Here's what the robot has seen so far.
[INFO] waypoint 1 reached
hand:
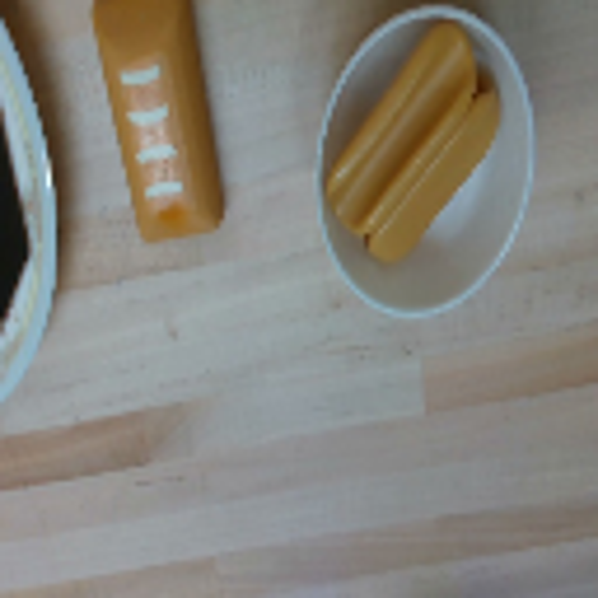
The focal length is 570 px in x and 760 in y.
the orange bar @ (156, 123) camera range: 0.286m
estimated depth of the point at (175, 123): 0.287m
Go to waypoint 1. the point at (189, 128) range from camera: 0.290m
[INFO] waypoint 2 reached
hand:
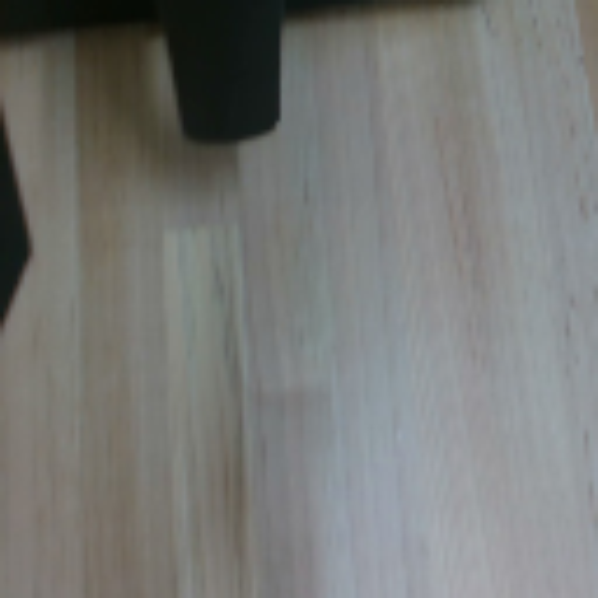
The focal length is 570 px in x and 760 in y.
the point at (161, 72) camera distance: 0.248m
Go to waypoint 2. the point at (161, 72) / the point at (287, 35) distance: 0.055m
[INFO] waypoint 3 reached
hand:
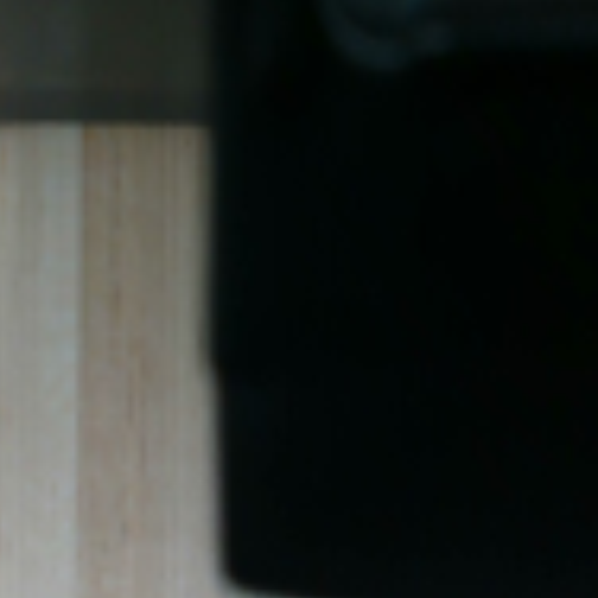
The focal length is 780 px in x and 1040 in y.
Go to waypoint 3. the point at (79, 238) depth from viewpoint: 0.177m
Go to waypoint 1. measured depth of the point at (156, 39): 0.275m
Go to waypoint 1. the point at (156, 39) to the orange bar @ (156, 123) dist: 0.029m
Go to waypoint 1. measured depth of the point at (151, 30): 0.275m
